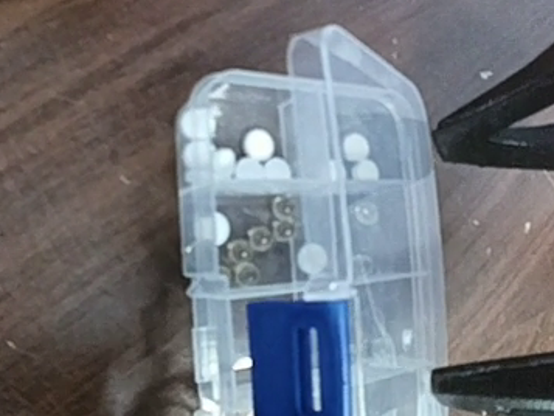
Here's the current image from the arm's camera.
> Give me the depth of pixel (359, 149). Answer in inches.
Approximately 5 in
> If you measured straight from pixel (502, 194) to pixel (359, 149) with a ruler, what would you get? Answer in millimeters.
Approximately 91 mm
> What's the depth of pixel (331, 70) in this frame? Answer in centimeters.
Approximately 12 cm
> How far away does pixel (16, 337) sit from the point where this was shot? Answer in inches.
Approximately 4 in
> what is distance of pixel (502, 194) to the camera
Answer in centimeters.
Approximately 19 cm
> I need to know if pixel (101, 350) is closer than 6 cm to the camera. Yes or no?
No
